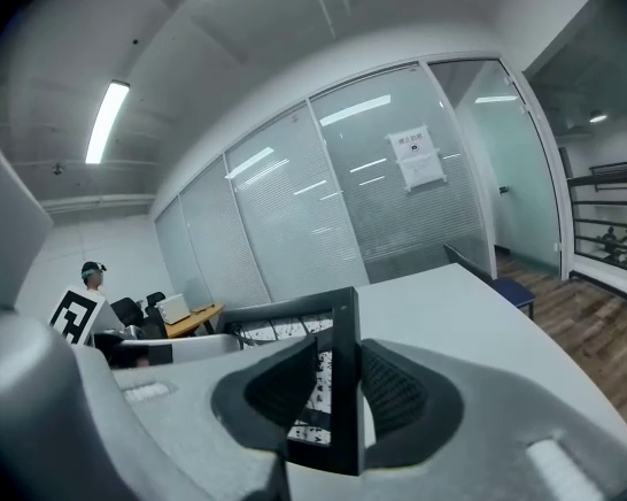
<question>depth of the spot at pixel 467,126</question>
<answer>Around 40.9 inches.</answer>
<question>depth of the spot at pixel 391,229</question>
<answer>Around 43.8 inches.</answer>
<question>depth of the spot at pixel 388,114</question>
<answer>Around 38.3 inches.</answer>
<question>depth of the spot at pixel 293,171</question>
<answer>Around 52.1 inches.</answer>
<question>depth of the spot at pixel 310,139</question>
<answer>Around 48.4 inches.</answer>
